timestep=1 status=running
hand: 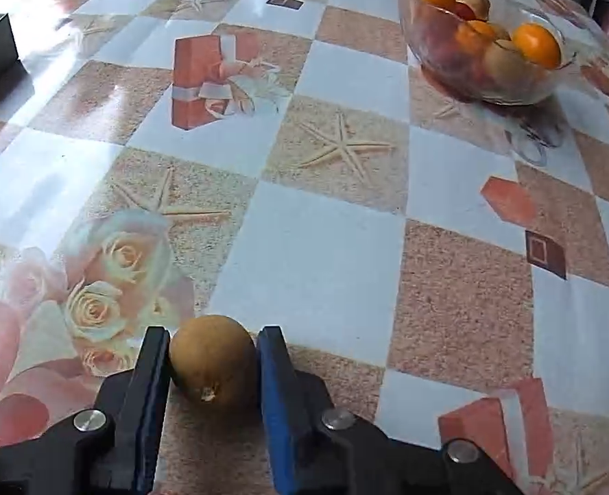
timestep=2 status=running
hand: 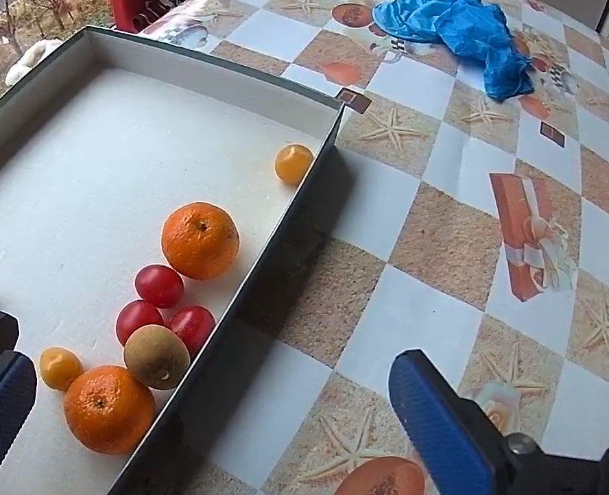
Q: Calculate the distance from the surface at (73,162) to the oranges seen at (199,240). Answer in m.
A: 0.120 m
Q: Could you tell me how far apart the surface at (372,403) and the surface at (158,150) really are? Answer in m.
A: 0.193 m
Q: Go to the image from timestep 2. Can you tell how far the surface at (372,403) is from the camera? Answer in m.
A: 0.190 m
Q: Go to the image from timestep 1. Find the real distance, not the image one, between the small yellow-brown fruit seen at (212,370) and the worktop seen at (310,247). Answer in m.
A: 0.067 m
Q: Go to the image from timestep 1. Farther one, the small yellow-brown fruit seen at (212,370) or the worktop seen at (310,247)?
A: the worktop
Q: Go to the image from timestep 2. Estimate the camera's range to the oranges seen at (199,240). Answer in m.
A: 0.187 m
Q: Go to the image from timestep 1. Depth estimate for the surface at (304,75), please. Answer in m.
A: 0.225 m
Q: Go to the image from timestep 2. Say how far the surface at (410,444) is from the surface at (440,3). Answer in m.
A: 0.377 m
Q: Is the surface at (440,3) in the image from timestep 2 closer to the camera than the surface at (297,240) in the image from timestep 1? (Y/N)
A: N
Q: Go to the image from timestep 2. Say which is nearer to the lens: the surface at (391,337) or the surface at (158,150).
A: the surface at (391,337)
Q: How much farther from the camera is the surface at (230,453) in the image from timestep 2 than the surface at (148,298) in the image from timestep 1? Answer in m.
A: 0.034 m
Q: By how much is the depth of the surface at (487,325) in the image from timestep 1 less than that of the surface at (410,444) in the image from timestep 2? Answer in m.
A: 0.029 m
